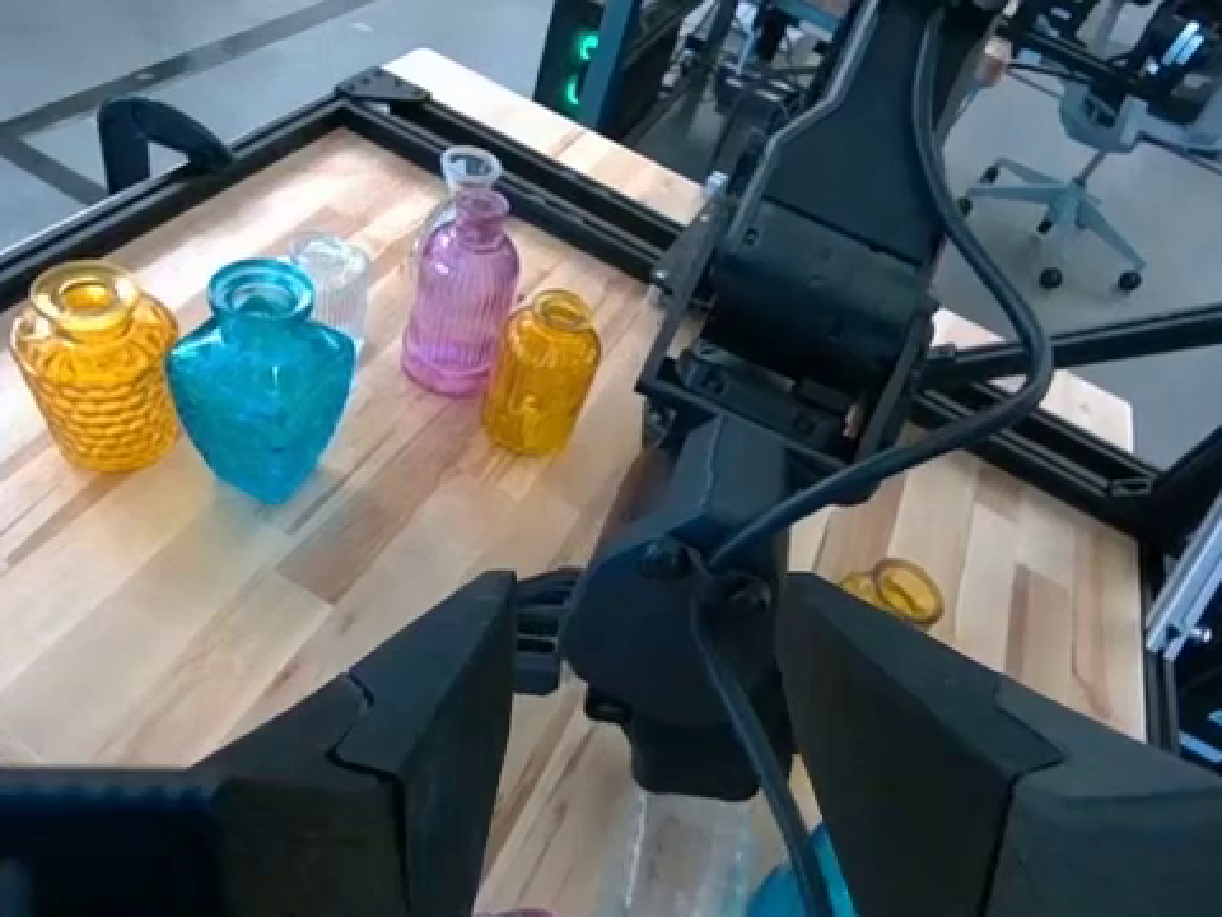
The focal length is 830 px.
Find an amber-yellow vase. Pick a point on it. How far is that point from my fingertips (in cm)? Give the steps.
Where the fingertips would meet: at (659, 609), depth ≈ 11.0 cm
Amber-yellow vase: at (95, 329), depth ≈ 38.2 cm
Forward = object depth - fingertip depth = 38.2 - 11.0 = 27.2 cm
Right of the fingertips ≈ -23.7 cm
Down from the fingertips ≈ -8.2 cm
Total distance = √(forward² + right² + down²) = √(27.2² + (-23.7)² + (-8.2)²) = 37.0 cm
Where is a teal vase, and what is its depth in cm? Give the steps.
Pixel: (258, 370)
Edge pixels: (192, 334), (337, 419)
Apparent span = √((337 - 192)² + (419 - 334)²) = 168 px
Real span ≈ 7.9 cm
Distance from the camera = focal length · real span / apparent span = 830 · 7.9 / 168 = 39.0 cm
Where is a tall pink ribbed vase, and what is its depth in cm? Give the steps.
Pixel: (467, 253)
Edge pixels: (444, 394), (483, 192)
Apparent span = √((483 - 444)² + (394 - 192)²) = 206 px
Real span ≈ 12.8 cm
Distance from the camera = focal length · real span / apparent span = 830 · 12.8 / 206 = 51.6 cm
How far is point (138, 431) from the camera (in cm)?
42.5
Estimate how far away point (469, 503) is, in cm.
49.0
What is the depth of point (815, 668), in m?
0.092
